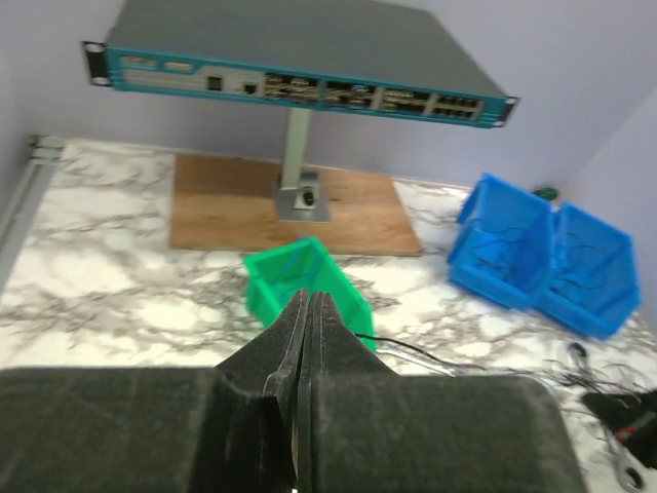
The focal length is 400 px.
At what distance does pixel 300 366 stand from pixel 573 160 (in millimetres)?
1104

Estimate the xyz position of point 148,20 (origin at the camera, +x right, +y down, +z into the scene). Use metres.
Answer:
(-0.195, -0.246, 0.423)

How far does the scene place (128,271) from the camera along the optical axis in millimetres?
558

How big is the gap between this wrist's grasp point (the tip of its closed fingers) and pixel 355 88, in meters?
0.354

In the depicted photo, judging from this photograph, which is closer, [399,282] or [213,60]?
[213,60]

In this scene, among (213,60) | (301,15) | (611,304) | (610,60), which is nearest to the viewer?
(213,60)

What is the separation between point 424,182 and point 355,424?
3.074 feet

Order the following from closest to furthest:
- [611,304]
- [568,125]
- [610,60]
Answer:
[611,304]
[610,60]
[568,125]

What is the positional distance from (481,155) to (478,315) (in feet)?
1.338

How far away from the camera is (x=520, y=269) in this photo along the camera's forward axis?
75.8 cm

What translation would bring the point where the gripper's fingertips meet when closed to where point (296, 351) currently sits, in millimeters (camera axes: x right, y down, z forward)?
(-1, 3, -61)

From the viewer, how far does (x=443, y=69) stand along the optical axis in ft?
1.656

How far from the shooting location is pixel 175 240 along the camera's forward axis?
1.972ft

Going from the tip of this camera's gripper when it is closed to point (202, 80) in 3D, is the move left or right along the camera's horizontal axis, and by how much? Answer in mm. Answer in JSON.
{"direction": "left", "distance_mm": 125}

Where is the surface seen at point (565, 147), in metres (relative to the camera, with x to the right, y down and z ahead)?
(0.551, -0.245, 0.939)

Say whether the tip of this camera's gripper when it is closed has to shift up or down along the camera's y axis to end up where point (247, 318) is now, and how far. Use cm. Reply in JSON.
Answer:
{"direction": "down", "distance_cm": 7.6}

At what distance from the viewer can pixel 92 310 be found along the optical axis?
0.507 metres

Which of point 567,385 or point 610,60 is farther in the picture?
point 610,60

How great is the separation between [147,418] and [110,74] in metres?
0.449

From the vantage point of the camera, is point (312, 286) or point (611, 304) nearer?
point (312, 286)

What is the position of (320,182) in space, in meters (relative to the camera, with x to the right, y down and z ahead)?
(-0.021, -0.136, 0.796)

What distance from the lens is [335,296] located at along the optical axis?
57.6cm

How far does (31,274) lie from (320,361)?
58.1cm

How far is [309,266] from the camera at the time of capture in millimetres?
610

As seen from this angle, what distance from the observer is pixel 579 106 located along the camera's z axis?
0.855 metres

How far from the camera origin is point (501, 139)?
88.9 centimetres

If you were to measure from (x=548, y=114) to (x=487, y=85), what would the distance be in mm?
461
